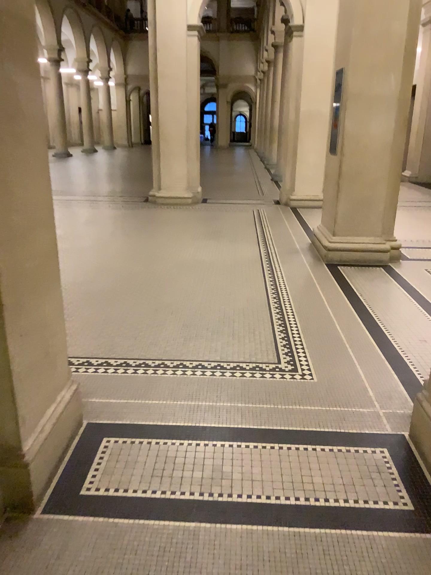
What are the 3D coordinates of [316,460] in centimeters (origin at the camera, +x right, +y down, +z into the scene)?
(47, 83, 220)

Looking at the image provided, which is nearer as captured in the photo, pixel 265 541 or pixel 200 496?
pixel 265 541

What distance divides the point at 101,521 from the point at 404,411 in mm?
1646

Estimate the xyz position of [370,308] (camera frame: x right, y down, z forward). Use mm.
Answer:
(1328, 226, 4062)

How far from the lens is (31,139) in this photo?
1819mm

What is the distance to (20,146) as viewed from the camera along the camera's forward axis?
175 cm

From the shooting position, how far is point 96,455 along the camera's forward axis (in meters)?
2.21

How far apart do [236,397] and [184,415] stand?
13.3 inches

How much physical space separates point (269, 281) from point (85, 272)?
1.88 m

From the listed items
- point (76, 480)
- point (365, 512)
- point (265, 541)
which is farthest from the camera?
point (76, 480)

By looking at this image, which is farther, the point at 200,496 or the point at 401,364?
the point at 401,364

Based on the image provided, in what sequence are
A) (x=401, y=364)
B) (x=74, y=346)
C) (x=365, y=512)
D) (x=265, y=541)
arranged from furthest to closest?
(x=74, y=346) > (x=401, y=364) > (x=365, y=512) > (x=265, y=541)

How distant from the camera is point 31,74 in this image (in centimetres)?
180

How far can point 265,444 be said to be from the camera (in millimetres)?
2307

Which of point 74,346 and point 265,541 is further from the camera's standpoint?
point 74,346

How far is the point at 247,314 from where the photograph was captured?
12.7ft

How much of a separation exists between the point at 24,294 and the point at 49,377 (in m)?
0.47

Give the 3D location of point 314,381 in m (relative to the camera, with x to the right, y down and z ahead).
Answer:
(0.60, 0.61, 2.89)

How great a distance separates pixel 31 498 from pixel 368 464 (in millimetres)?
1455

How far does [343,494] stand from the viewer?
6.56 ft

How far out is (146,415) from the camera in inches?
99.7

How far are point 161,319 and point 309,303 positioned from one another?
129cm

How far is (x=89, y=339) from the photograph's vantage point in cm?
342
